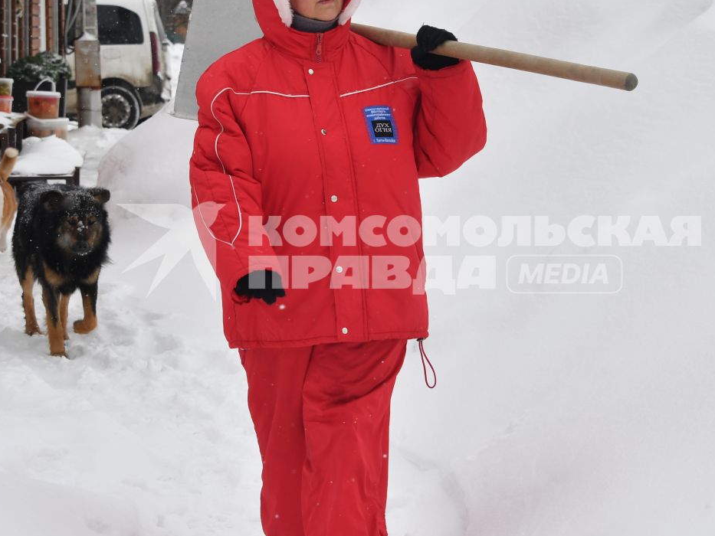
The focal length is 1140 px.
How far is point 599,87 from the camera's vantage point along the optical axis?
571 cm

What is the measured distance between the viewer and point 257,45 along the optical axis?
116 inches

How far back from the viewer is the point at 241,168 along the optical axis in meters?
2.81

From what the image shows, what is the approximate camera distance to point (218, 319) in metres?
5.94

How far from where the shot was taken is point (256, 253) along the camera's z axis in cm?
275

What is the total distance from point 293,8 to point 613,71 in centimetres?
83

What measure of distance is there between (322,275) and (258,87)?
49 cm

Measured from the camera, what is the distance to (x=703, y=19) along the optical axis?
536 centimetres

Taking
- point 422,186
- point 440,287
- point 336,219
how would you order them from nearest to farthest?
point 336,219 < point 440,287 < point 422,186

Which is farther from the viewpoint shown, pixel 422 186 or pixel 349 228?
pixel 422 186

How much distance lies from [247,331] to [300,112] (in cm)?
56

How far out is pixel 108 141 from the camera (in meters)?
14.3

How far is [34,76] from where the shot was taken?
1375cm

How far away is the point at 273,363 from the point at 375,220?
0.48 meters

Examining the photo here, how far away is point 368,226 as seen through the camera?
112 inches

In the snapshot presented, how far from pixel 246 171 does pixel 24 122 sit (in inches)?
452

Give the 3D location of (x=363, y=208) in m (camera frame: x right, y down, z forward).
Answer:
(0.02, -0.15, 2.84)

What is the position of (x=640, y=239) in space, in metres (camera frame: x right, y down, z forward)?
(1.03, -0.10, 4.13)

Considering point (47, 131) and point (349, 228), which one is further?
point (47, 131)

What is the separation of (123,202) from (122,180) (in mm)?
247

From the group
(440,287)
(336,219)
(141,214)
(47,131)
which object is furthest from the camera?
(47,131)

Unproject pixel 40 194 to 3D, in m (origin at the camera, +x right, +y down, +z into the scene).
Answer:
(-1.53, -0.36, 5.59)

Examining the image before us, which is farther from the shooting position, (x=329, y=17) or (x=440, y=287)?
(x=440, y=287)
